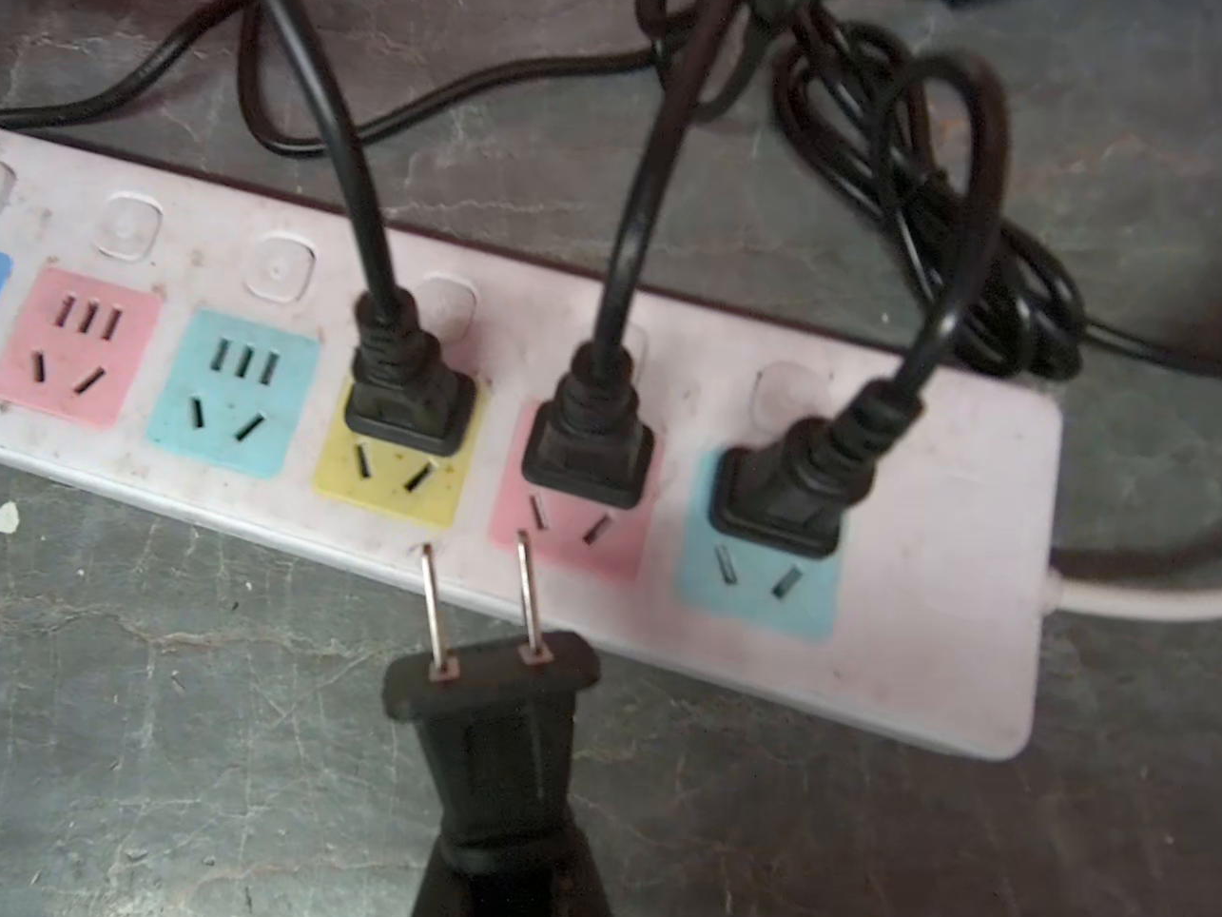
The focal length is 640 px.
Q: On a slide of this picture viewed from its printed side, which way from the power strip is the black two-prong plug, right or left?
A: left
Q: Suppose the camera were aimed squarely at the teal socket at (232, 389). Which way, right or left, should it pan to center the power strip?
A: right
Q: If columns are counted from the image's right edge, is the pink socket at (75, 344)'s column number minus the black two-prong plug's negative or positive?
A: positive
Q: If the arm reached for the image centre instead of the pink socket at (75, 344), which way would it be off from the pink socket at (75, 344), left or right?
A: right
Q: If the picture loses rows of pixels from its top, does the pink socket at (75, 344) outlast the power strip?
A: no
